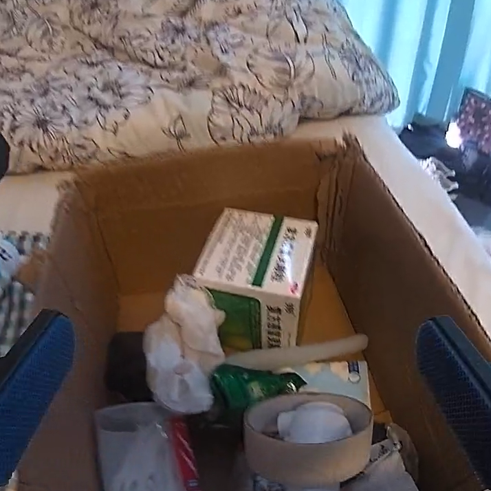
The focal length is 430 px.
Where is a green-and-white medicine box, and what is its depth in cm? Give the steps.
Position in the image: (256, 265)
Edge pixels: (194, 272), (304, 292)
Size in the image = √((304 - 194)² + (292 - 272)²) = 112 px
Actual size ≈ 7.8 cm
Depth = focal length × actual size / size in the image = 430 × 7.8 / 112 = 29.9 cm
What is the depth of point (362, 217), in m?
0.318
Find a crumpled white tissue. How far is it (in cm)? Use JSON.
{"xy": [177, 351], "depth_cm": 25.3}
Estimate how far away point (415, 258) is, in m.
0.247
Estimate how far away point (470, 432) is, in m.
0.074
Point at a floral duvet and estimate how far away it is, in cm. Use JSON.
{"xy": [111, 42], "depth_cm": 65.5}
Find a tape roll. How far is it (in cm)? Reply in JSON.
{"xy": [307, 440], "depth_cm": 22.4}
